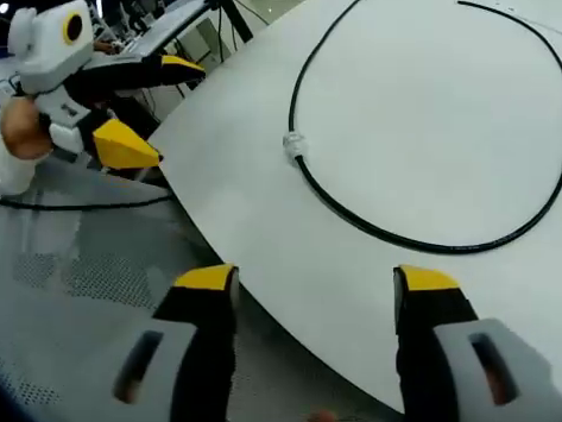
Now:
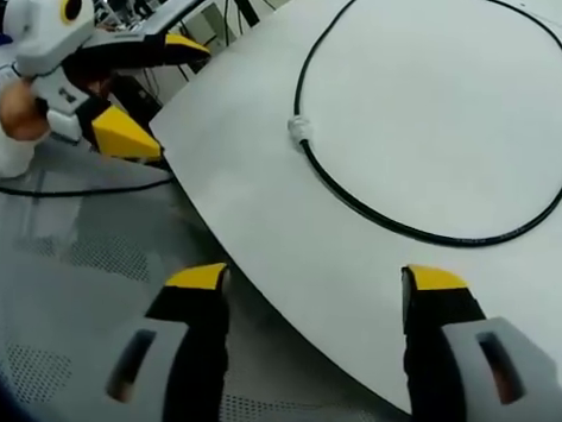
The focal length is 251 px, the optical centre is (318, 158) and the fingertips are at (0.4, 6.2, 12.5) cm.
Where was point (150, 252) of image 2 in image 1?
[150, 268]
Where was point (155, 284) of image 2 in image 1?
[158, 294]
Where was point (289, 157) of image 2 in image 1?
[284, 173]
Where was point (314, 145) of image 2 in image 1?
[308, 160]
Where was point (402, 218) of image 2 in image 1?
[393, 227]
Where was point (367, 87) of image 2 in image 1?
[359, 101]
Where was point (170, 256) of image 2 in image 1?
[171, 271]
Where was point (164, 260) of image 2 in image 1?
[165, 274]
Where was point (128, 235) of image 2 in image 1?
[130, 251]
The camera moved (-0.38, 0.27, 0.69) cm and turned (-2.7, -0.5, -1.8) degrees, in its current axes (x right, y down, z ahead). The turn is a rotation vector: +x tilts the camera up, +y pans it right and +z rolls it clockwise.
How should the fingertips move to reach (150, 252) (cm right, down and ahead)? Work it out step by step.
In image 1: (150, 268)
Lens distortion: too large to triangulate
Estimated depth ≈ 19.9 cm
Right of the camera ≈ -17.0 cm
Down from the camera ≈ 9.5 cm
Offset = (right, down, depth) - fingertips = (-17.0, 9.5, 19.9) - (0.4, 6.2, 12.5) = (-17.4, 3.3, 7.4) cm
Between the fingers? no
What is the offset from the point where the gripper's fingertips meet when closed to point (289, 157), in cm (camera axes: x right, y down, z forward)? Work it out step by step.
In image 1: (284, 173)
Lens distortion: small
With the camera's turn undone = (284, 173) rotated by (2.7, 0.5, 1.8) degrees = (286, 160)
Shift in x = 286 - 289 = -3 px, too small to triangulate
Estimated depth ≈ 25.8 cm
Right of the camera = (x - centre x) × depth / focal length = (289 - 318) × 25.8 / 251 = -3.0 cm
Down from the camera = (y - centre y) × depth / focal length = (157 - 158) × 25.8 / 251 = -0.1 cm
Offset = (right, down, depth) - fingertips = (-3.0, -0.1, 25.8) - (0.4, 6.2, 12.5) = (-3.4, -6.3, 13.3) cm
Between the fingers? no
